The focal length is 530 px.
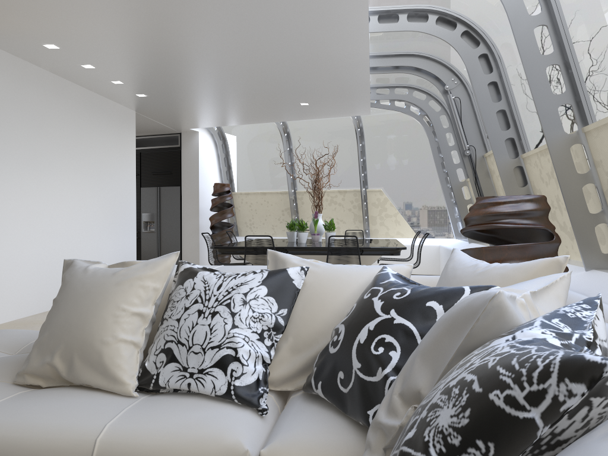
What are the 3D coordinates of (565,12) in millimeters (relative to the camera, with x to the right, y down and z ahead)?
(1788, -1472, 3600)

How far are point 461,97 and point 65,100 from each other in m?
5.06

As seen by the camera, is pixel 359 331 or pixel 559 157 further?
pixel 559 157

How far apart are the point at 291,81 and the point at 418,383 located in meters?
6.17

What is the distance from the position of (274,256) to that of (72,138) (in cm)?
568

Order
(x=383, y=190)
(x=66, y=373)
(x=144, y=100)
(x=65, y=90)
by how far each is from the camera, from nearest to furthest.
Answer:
(x=66, y=373)
(x=65, y=90)
(x=144, y=100)
(x=383, y=190)

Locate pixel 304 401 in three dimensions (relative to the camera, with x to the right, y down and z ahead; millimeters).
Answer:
(1, 579, 1762)

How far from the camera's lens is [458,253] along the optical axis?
6.71ft

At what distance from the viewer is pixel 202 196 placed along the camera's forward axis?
1081 cm

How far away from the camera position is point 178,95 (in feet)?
25.1

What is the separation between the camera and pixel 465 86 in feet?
22.1

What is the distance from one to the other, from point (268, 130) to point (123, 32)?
19.7ft

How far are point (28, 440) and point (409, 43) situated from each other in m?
6.06

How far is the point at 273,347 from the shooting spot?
1.83 meters

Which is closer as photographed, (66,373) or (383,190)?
(66,373)

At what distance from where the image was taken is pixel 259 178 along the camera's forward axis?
11487mm

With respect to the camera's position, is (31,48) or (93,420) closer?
(93,420)

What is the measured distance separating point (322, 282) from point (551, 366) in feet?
4.50

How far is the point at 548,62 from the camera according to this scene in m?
3.76

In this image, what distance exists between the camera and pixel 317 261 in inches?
85.5

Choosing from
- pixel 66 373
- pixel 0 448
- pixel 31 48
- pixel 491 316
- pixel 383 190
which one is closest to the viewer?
pixel 491 316

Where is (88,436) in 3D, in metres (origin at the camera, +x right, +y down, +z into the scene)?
(-0.63, 0.61, 1.53)

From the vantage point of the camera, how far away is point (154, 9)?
453 cm
